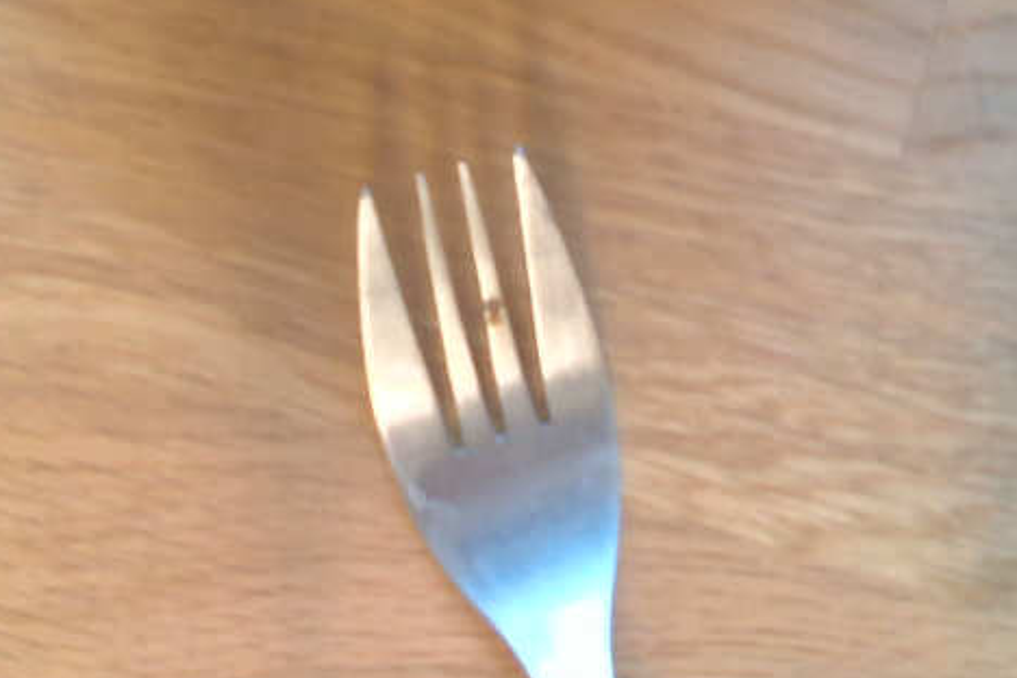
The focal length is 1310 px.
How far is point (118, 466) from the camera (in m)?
0.17
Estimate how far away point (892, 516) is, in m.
0.17
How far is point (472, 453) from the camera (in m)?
0.17
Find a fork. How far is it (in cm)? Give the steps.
Location: (518, 507)
Endpoints: (411, 511), (617, 457)
Span in the image = √((617 - 411)² + (511 - 457)²) = 213 px
Real span ≈ 2.8 cm
Distance from the camera = focal length · real span / span in the image = 1310 · 2.8 / 213 = 17.2 cm
